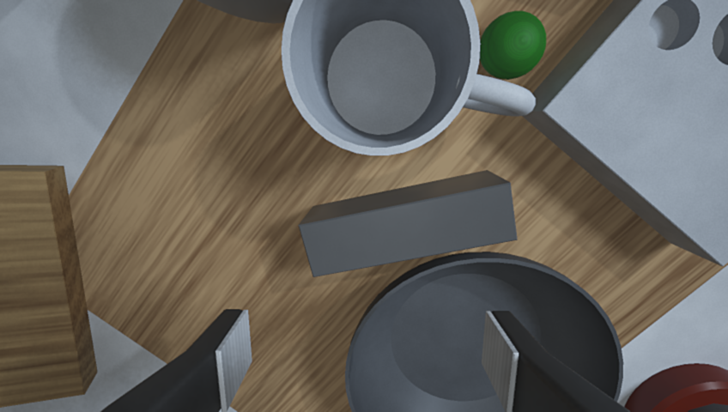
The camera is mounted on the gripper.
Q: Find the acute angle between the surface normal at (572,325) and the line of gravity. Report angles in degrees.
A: 48
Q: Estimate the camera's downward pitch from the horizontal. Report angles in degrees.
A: 75
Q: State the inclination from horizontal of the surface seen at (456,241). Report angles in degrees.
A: 0
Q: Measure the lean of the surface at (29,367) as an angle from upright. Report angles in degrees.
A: 69
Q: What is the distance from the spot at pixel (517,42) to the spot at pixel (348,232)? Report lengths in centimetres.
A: 13
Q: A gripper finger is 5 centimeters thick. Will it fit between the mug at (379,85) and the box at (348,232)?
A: nope
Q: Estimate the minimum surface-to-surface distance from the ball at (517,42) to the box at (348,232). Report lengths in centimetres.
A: 5
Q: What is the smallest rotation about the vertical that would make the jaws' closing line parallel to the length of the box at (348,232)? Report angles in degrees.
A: 13
